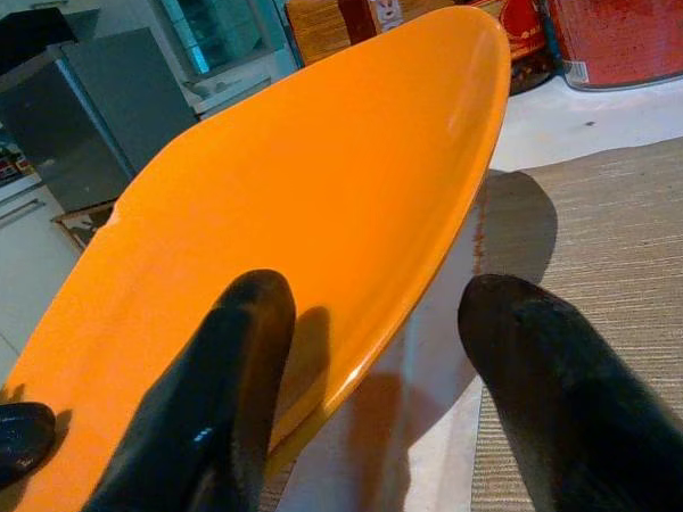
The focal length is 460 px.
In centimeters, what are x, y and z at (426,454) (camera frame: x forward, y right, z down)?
(10.7, 2.0, 4.6)

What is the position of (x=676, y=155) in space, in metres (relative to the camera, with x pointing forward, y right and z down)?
(0.182, 0.133, -0.040)

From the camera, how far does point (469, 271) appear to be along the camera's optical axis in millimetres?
163

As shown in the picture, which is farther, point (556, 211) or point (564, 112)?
point (564, 112)

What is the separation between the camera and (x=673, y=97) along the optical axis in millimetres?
238

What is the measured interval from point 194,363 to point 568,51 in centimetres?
31.8

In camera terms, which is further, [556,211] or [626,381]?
[556,211]

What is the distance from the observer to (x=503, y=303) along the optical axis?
84mm

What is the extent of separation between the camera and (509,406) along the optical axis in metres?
0.087

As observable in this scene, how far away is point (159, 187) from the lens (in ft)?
0.941

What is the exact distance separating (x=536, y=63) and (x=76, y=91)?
134.3 cm

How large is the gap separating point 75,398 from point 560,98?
32.4 cm

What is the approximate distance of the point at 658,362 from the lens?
105 mm

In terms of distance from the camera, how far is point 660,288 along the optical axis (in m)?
0.124

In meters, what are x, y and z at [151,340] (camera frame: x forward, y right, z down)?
(0.196, -0.081, 0.036)

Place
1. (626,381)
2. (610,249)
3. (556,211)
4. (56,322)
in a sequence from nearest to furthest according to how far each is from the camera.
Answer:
(626,381)
(610,249)
(556,211)
(56,322)

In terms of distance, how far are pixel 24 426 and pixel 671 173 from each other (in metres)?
0.244

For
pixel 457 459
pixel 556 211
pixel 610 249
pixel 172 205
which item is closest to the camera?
pixel 457 459

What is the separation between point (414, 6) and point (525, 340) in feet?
1.242

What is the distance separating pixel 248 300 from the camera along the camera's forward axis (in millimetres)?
85

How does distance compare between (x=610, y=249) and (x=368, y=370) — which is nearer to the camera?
(x=368, y=370)

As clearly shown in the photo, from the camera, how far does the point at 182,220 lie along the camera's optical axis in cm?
25.4

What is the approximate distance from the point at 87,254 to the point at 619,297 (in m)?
0.273
